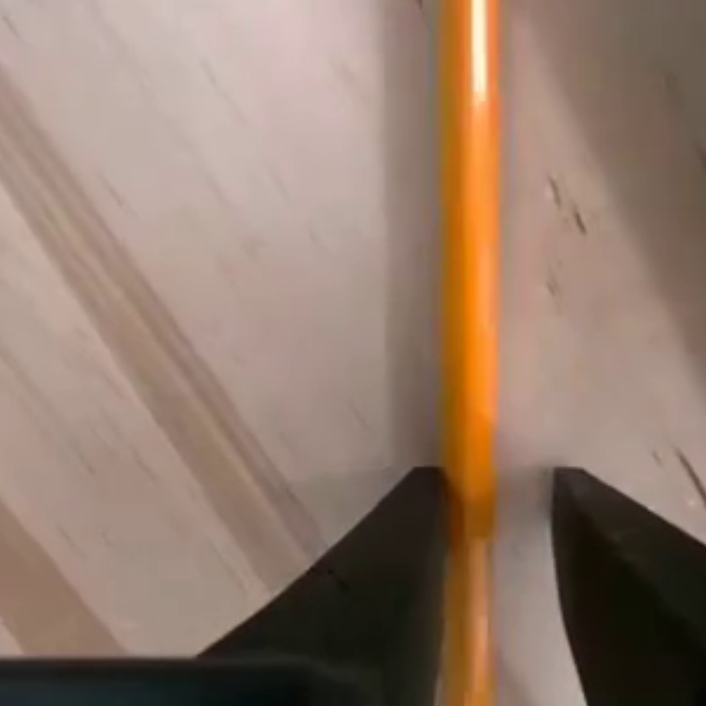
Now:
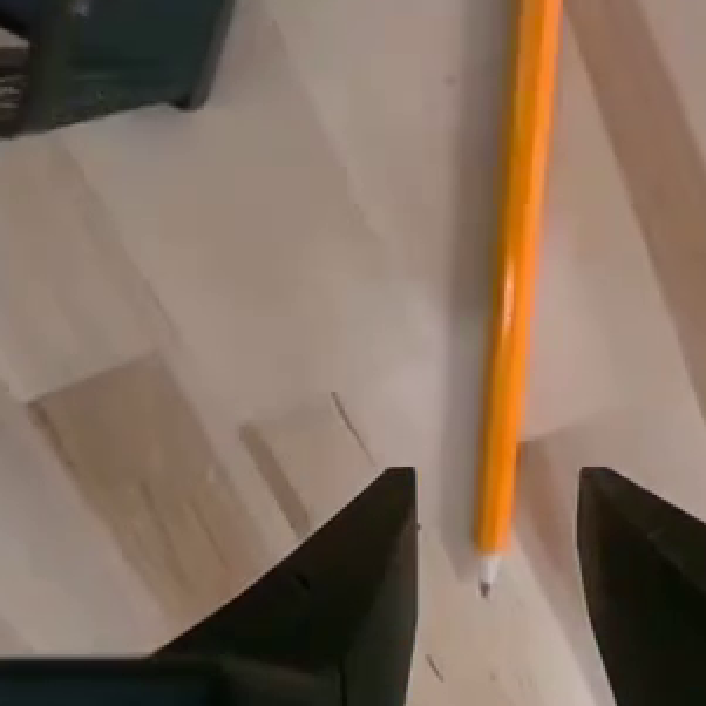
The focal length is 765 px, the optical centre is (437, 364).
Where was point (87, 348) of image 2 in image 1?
out of view
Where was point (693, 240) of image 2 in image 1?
[8, 571]
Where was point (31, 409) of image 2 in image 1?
out of view
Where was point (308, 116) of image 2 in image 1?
out of view
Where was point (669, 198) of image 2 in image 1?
out of view
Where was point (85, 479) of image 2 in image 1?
out of view
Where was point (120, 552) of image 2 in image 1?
out of view
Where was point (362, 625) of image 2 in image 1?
on the gripper
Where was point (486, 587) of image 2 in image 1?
out of view
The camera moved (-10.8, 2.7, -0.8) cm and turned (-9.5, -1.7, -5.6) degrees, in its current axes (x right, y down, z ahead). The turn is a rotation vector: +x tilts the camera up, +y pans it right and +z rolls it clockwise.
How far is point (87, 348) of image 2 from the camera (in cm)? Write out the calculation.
Same point in image 1: out of view, so can't triangulate
Depth by eye ≈ 15.3 cm
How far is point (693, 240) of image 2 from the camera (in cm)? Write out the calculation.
Same point in image 1: (8, 571)
Lens distortion: small
With the camera's turn undone = (8, 571) rotated by (9.5, 1.7, 5.6) degrees = (37, 398)
Parallax in x = 37 - 693 = -656 px
Pixels from centre = 37 - 437 = -400 px
Depth = (focal length × move right - pixels from centre × move ahead) / parallax = (765 × (-10.8) - (-400) × (-0.8)) / (-656) = (-8262 - 320) / (-656) = -8582 / (-656) = 13.1 cm
